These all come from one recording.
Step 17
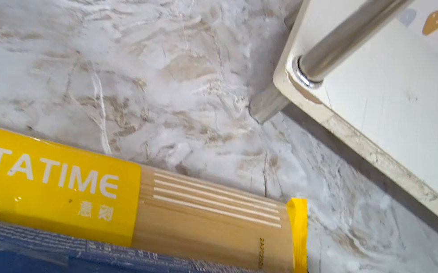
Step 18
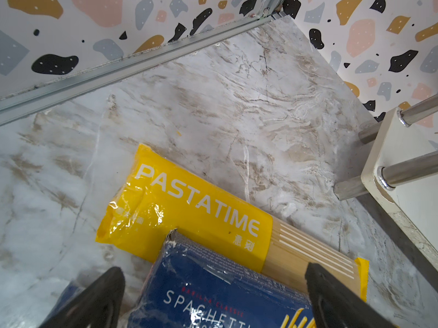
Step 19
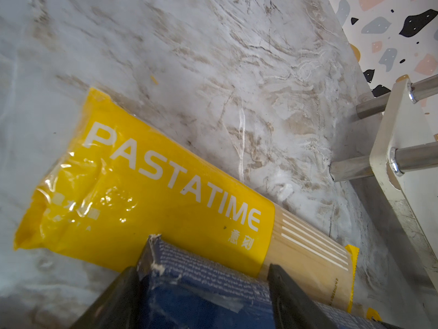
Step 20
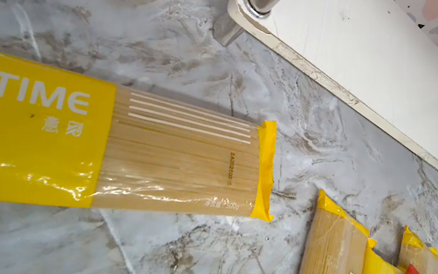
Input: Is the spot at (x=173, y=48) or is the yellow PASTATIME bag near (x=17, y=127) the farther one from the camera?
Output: spot at (x=173, y=48)
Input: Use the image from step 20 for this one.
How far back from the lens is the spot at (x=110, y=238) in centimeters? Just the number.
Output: 27.1
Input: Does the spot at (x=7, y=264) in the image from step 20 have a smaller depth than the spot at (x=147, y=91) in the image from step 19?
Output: no
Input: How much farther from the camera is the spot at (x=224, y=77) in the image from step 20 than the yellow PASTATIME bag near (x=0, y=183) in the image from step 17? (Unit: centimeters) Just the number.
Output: 19.6
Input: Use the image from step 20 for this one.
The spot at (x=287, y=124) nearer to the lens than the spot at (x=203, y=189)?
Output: no
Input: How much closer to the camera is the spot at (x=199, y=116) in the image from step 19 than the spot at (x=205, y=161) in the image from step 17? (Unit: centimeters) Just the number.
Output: 10.3
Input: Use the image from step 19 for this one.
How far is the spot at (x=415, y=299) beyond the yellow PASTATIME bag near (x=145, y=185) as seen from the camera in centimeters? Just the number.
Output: 23.9
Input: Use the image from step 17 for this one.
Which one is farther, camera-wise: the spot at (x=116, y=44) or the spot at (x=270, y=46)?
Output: spot at (x=270, y=46)
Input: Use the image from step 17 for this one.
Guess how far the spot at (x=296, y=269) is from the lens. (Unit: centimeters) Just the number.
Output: 25.0
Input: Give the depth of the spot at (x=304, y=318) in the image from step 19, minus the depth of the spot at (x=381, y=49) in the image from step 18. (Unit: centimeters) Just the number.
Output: -33.9
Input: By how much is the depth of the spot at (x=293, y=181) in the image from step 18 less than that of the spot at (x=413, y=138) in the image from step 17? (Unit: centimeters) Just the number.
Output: 5.6
